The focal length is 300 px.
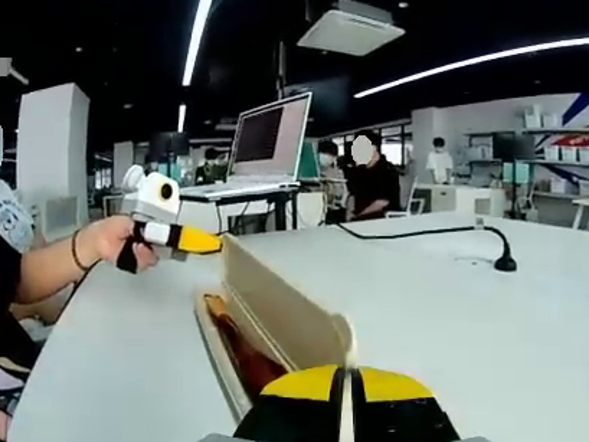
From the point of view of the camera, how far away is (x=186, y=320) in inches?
11.68

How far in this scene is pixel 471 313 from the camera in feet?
0.86

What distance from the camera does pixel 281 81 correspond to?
2.870 feet

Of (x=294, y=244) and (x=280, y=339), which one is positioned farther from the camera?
(x=294, y=244)

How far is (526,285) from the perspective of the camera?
303 millimetres

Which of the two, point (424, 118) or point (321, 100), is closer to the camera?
point (321, 100)

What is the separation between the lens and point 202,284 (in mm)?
410

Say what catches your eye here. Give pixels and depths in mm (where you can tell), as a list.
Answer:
- plug [504,262]: 366 mm
- wooden cutlery case [278,305]: 192 mm
- seated person [373,185]
- white table [583,362]: 135 mm
- laptop [270,137]: 844 mm

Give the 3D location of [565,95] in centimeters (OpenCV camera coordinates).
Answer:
(423.3, -214.0, 313.6)

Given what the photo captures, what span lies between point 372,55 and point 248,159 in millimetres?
4077

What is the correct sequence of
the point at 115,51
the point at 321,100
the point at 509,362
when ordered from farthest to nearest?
1. the point at 115,51
2. the point at 321,100
3. the point at 509,362

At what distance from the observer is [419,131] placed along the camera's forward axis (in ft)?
18.58

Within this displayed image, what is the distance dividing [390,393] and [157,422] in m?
0.15

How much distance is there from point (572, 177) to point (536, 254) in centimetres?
464.8

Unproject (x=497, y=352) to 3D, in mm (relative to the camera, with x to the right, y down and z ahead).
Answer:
(159, 107, 188)

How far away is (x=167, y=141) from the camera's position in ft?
12.77

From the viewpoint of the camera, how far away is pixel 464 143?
16.356 ft

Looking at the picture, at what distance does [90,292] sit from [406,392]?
453 millimetres
